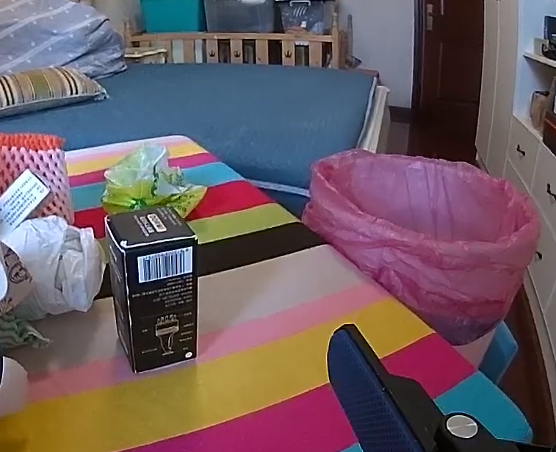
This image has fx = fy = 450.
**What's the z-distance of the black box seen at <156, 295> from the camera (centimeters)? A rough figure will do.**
22 centimeters from the camera.

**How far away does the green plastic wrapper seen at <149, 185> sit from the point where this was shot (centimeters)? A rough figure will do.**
The green plastic wrapper seen at <149, 185> sits about 35 centimeters away.

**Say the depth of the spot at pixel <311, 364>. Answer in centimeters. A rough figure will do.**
Maybe 26 centimeters.

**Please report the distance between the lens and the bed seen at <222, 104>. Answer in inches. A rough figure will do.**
The depth is 56 inches.

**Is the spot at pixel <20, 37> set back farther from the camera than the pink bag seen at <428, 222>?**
yes

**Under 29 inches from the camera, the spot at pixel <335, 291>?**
yes

